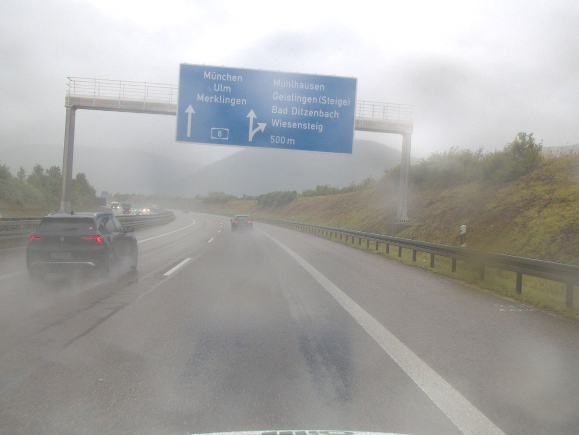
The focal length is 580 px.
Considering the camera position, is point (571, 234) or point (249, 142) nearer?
point (571, 234)

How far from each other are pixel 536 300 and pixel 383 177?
84.8 ft

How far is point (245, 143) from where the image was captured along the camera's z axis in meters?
35.9

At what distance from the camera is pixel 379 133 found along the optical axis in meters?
36.2

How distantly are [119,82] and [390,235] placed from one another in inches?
733

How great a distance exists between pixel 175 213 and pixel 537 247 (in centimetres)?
2209

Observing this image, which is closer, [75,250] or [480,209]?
[75,250]

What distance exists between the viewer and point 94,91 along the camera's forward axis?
34.1 m

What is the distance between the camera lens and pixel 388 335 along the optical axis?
7.49 metres

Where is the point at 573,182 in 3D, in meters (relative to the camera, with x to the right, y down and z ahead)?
(12.23, -1.45, 25.39)

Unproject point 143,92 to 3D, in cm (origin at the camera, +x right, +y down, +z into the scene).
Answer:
(-875, -713, 3483)

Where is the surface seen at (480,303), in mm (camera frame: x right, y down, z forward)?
(3310, 1417, 10222)

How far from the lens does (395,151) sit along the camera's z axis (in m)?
36.3

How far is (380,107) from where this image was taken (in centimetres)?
3592

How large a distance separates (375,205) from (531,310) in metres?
26.9

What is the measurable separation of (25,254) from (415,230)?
2627 centimetres

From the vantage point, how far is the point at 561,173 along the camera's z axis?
27.6 meters

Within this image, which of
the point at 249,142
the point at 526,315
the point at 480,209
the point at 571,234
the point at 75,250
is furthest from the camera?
the point at 249,142

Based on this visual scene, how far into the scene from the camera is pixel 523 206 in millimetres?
26375

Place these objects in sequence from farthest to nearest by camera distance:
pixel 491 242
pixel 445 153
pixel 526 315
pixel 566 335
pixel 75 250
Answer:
pixel 445 153
pixel 491 242
pixel 75 250
pixel 526 315
pixel 566 335

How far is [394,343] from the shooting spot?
7.10 metres

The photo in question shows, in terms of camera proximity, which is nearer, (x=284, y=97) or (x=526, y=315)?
(x=526, y=315)

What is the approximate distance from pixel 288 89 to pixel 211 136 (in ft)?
18.0
